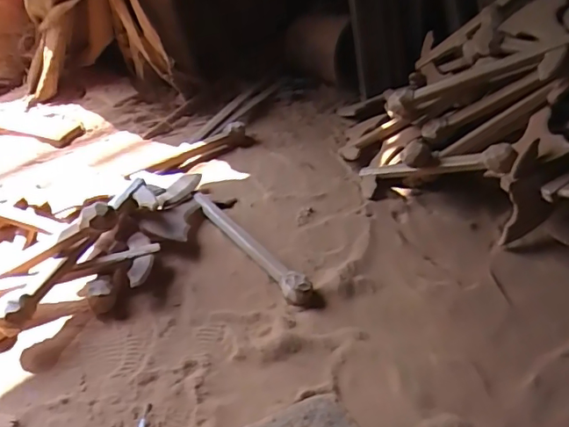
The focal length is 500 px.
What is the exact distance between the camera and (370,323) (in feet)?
2.925

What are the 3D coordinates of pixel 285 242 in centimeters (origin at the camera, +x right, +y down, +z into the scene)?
(0.3, 6.0, 104.9)

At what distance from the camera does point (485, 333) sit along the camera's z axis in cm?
87.4

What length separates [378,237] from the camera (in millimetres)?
1063

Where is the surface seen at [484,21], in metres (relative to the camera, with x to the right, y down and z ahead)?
(0.450, -0.433, 1.126)

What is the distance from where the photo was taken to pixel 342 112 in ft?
4.856

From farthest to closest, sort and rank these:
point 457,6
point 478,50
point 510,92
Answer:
point 457,6
point 478,50
point 510,92

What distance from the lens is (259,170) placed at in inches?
49.43

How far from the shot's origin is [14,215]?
103.6 cm

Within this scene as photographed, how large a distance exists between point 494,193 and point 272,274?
588mm

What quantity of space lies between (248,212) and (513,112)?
59.0 centimetres

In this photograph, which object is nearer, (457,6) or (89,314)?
(89,314)

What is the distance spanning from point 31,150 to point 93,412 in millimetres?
833

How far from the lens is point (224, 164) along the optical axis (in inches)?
49.67

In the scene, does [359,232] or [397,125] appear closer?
[359,232]

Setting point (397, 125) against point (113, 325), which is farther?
point (397, 125)

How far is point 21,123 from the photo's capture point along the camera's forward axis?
1.428 m

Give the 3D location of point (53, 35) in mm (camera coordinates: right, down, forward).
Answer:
(-630, -484, 1360)

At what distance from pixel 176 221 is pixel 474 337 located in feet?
1.999

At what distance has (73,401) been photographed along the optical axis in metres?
0.768

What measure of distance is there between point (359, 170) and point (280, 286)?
42.1 centimetres

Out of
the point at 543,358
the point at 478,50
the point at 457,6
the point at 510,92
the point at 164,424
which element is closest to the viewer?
the point at 164,424

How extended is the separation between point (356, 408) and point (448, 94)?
71.5cm
